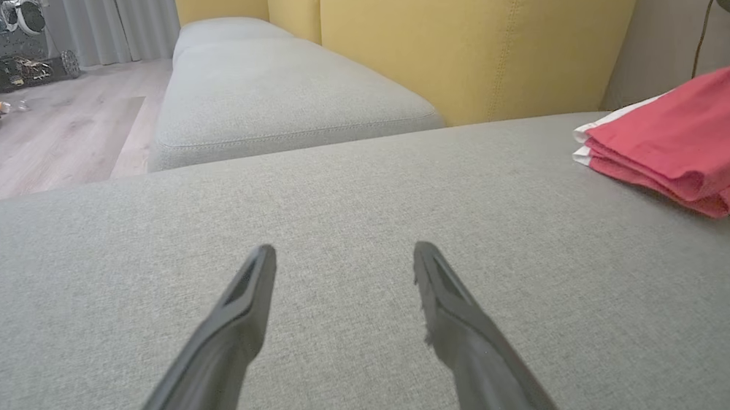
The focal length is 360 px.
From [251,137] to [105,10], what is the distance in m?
3.27

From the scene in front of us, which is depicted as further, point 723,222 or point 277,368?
point 723,222

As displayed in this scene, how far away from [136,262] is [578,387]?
11.26 inches

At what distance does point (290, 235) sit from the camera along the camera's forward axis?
0.890 feet

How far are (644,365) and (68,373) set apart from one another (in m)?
0.31

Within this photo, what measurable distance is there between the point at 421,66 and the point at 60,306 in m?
0.82

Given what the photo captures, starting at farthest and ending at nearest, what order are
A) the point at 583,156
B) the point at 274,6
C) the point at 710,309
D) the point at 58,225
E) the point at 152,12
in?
the point at 152,12, the point at 274,6, the point at 583,156, the point at 58,225, the point at 710,309

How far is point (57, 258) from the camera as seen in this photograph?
0.813ft

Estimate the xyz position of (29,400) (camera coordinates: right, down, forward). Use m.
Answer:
(-0.169, 0.098, 0.157)

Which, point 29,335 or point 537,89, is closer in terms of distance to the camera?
point 29,335

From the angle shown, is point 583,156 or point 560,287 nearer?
point 560,287

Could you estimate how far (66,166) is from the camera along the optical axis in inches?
48.58

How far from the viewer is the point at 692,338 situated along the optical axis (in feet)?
0.69

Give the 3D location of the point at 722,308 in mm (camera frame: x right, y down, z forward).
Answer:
(232, 67, 231)

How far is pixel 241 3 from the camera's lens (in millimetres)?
2427

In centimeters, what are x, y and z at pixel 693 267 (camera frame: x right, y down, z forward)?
(23.7, 4.5, 26.0)

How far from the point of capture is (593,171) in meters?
0.38

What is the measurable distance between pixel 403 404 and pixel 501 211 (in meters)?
0.19

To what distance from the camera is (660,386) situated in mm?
186

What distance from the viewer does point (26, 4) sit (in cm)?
231.1

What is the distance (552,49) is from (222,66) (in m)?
0.75

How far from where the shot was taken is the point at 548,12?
2.040 ft

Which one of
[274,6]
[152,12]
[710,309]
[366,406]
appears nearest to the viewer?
[366,406]
